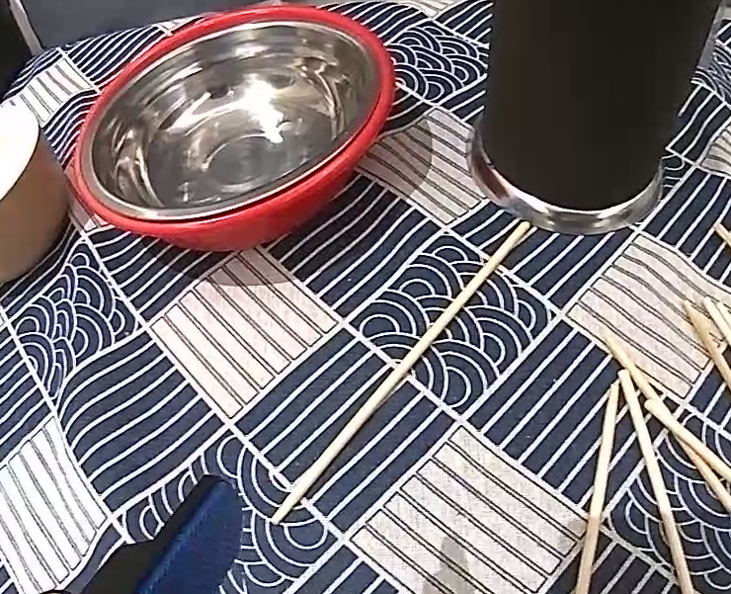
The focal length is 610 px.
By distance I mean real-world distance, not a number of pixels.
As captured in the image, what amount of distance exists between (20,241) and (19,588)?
187 millimetres

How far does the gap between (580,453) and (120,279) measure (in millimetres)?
260

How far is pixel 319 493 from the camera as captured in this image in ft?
0.842

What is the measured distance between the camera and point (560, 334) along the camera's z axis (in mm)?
283

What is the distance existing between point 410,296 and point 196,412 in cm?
12.1

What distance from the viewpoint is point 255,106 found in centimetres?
35.2

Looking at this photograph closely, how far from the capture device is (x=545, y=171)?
0.296m

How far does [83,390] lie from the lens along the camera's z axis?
294 mm

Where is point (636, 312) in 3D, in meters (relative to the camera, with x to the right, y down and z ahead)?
(0.135, 0.008, 0.284)

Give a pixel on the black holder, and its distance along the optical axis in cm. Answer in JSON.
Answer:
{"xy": [605, 43], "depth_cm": 22.2}

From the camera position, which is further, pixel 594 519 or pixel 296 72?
pixel 296 72

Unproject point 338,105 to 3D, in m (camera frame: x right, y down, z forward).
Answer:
(-0.018, -0.106, 0.328)

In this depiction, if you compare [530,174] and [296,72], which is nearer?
[530,174]

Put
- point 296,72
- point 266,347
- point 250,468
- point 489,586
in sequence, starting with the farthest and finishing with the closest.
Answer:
point 296,72 → point 266,347 → point 250,468 → point 489,586

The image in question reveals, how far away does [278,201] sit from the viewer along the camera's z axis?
26.6cm

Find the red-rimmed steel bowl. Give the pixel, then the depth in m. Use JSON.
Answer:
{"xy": [234, 127], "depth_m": 0.353}

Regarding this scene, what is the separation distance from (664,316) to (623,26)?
148mm

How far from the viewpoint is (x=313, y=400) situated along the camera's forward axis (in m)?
0.280

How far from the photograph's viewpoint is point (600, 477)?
240 mm
